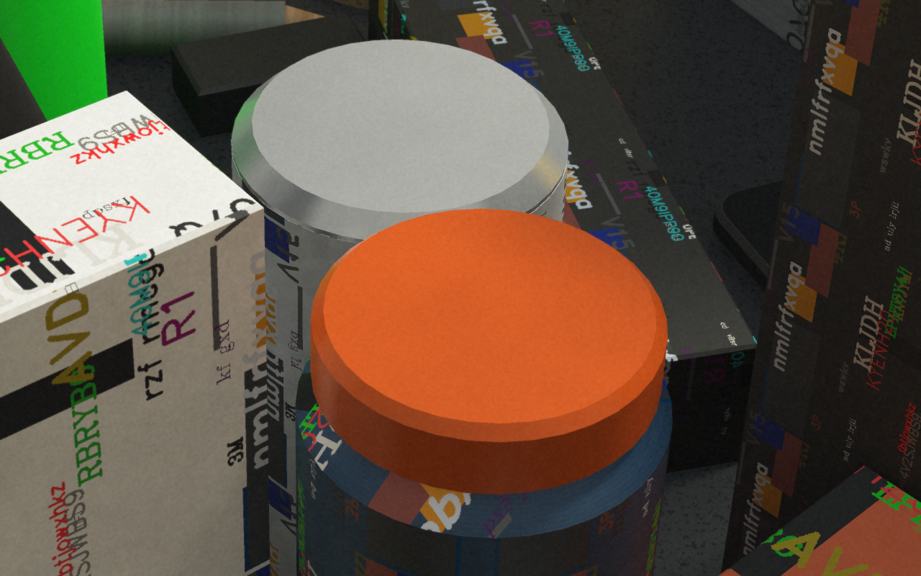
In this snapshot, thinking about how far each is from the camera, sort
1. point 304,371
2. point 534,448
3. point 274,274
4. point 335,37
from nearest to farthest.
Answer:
1. point 534,448
2. point 304,371
3. point 274,274
4. point 335,37

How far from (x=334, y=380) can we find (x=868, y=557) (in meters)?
0.127

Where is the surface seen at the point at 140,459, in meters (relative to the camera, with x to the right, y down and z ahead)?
(-0.048, 0.026, 0.356)

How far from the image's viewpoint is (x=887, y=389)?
0.451m

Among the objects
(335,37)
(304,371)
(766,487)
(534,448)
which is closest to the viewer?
(534,448)

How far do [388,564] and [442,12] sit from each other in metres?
0.296

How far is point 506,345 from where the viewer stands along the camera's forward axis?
0.371 m

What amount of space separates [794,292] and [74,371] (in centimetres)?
17.0

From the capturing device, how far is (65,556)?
357 mm

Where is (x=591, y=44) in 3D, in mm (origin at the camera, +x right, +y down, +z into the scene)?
(39, -73, 705)

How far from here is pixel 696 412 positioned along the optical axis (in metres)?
0.552

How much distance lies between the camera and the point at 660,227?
576 mm

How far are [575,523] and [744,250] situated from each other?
0.858 feet

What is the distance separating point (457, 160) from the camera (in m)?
0.451

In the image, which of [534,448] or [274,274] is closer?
[534,448]

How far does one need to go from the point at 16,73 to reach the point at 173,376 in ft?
0.275

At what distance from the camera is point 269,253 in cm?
45.3

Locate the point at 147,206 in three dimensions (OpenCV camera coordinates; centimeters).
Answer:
(-4.5, -1.2, 34.2)

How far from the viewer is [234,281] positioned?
1.143 ft

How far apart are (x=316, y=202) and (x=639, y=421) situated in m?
0.096

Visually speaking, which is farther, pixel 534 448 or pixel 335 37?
pixel 335 37

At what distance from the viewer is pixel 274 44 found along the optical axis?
26.37 inches

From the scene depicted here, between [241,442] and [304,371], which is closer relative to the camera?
[241,442]
